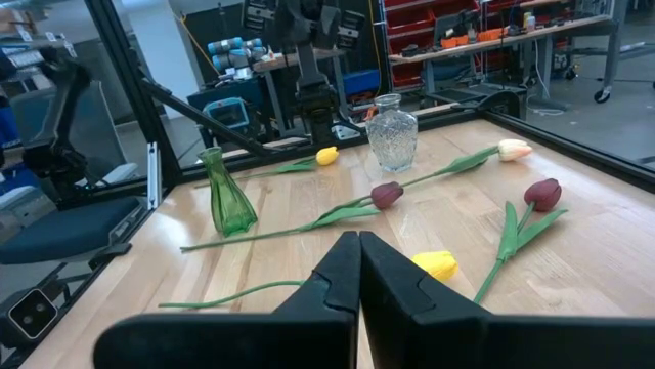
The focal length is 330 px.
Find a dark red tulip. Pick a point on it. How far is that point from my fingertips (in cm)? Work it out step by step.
Where the fingertips would meet: at (360, 242), depth ~ 10.9 cm
Dark red tulip: at (385, 194), depth ~ 46.9 cm
Ahead = object depth - fingertip depth = 46.9 - 10.9 = 36.0 cm
Right of the fingertips ~ 7.0 cm
Down from the fingertips ~ -0.7 cm
Total distance = sqrt(ahead**2 + right**2 + down**2) = sqrt(36.0**2 + 7.0**2 + (-0.7)**2) = 36.7 cm
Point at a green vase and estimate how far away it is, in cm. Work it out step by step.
Position in the image: (232, 213)
Edge pixels: (201, 152), (240, 231)
Size in the image = sqrt((240 - 201)**2 + (231 - 152)**2) = 88 px
Real size ~ 13.2 cm
Depth = focal length * real size / size in the image = 330 * 13.2 / 88 = 49.5 cm
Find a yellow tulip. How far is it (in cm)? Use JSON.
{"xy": [437, 261], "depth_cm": 30.7}
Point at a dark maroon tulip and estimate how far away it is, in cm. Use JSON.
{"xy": [544, 191], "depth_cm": 38.8}
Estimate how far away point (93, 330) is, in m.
0.368
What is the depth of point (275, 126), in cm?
298.2
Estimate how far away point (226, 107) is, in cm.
265.4
